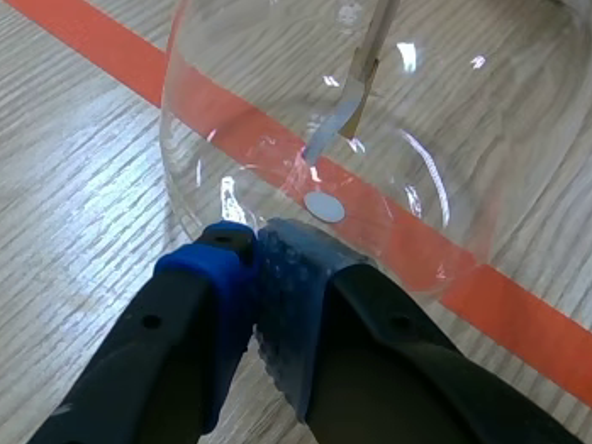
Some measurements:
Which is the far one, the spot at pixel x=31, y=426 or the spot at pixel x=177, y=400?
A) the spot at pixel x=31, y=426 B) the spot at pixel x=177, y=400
A
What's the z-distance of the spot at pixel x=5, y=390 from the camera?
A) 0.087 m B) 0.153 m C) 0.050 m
B
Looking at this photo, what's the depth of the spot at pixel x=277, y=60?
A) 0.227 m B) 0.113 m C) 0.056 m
A
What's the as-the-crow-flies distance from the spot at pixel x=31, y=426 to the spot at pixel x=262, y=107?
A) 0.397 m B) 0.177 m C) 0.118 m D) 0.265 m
C
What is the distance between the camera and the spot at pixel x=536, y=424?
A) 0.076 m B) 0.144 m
A
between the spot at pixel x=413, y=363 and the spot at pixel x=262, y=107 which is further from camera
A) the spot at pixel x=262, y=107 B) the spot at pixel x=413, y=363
A
